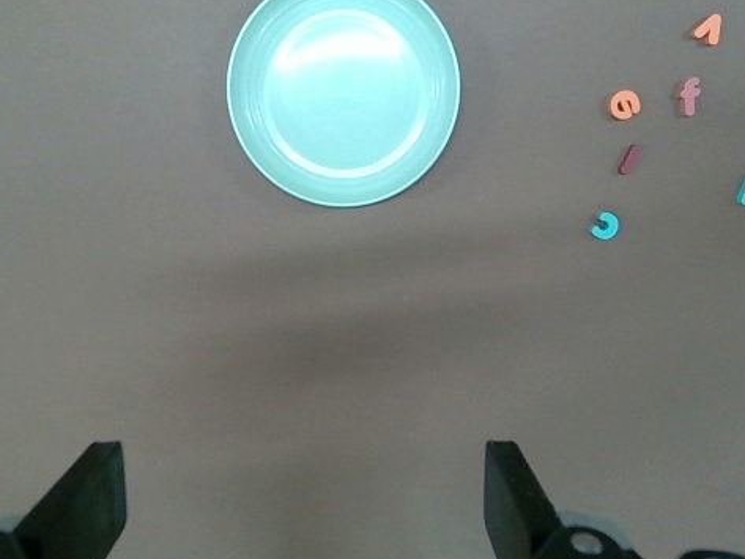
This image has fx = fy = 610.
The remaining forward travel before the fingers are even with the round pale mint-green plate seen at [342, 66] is 0.382 metres.
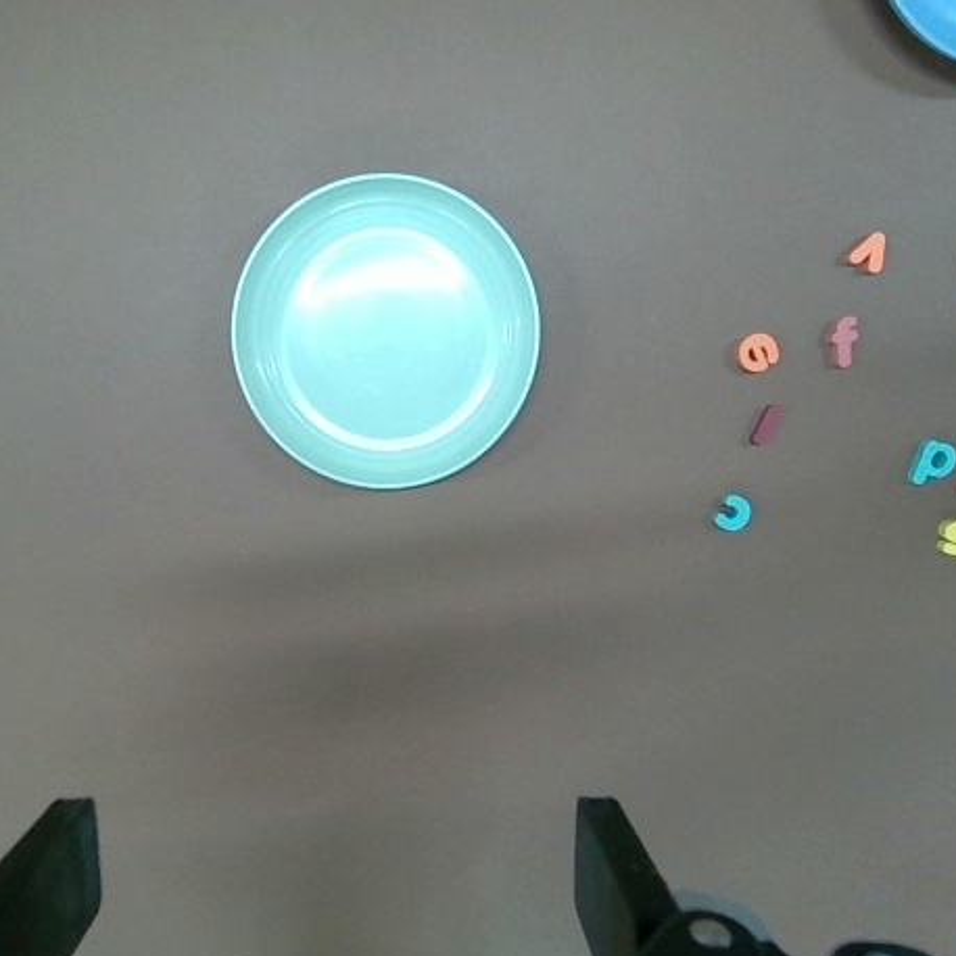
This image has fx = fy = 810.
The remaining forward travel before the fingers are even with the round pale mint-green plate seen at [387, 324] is 0.384 metres.
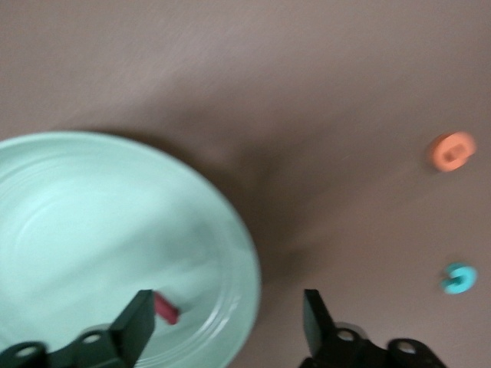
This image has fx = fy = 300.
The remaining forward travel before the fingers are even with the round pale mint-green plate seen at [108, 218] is 0.023 metres.
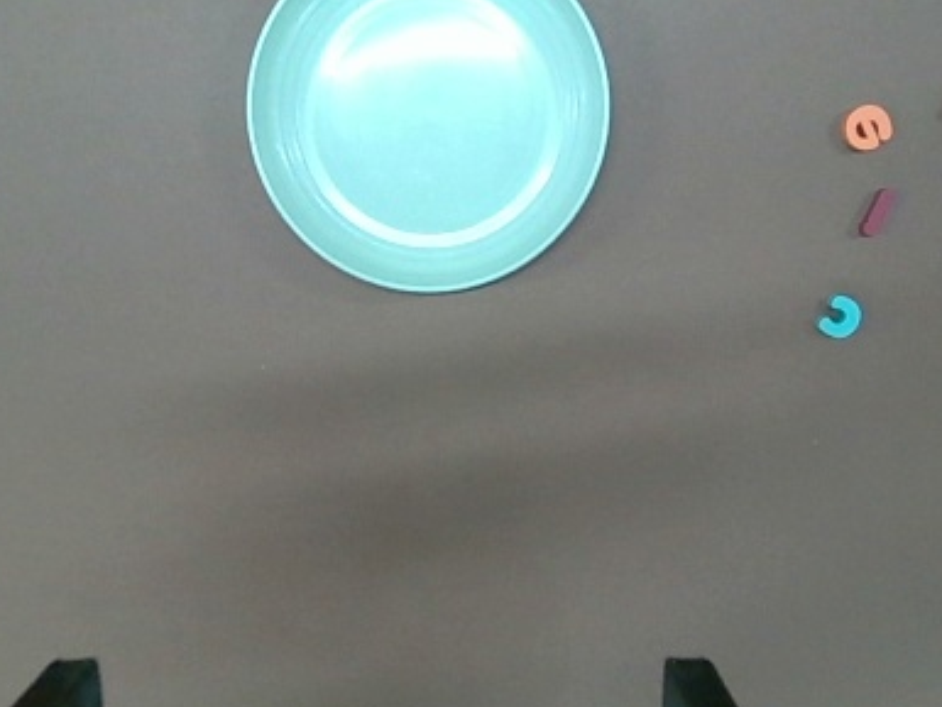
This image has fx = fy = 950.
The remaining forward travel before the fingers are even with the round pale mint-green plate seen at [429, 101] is 0.382 metres.
